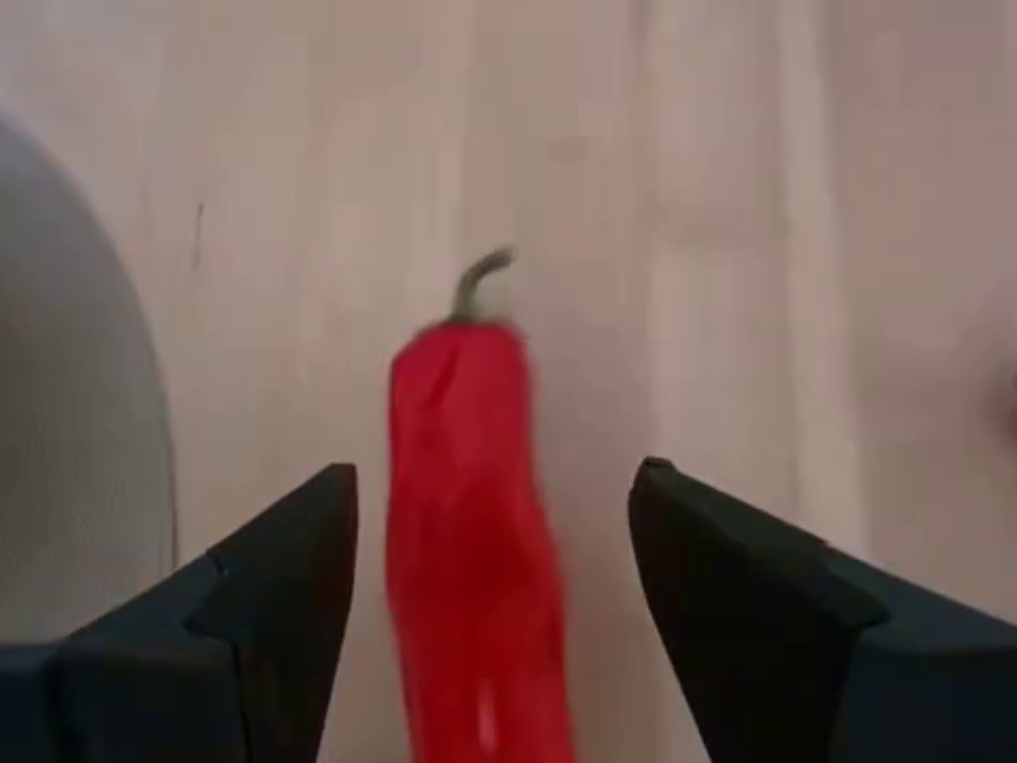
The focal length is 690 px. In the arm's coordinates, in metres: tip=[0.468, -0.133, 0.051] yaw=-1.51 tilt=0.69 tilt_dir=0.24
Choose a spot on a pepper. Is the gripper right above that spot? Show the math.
Pepper: pixel (475, 573)
Where the gripper would land: (512, 510)
Error right in the image ≈ -0.007 m
Error up in the image ≈ -0.011 m
Image right, in the arm's axes = (cos(yaw), sin(yaw)) = (cos(-1.51), sin(-1.51)) = (0.061, -0.998)
Image up, in the arm's axes = (-sin(yaw), cos(yaw)) = (0.998, 0.061)
Move = error right × image right + error up × image up = -0.007 × (0.061, -0.998) + (-0.011) × (0.998, 0.061) = (-0.011, 0.006) m
Goal = tip + move = (0.468, -0.133) + (-0.011, 0.006) = (0.457, -0.127) m
Distance to move = √((-0.011)² + 0.006²) = 0.013 m
Lined up (within 0.02 m)? 0.013 < 0.02, so yes
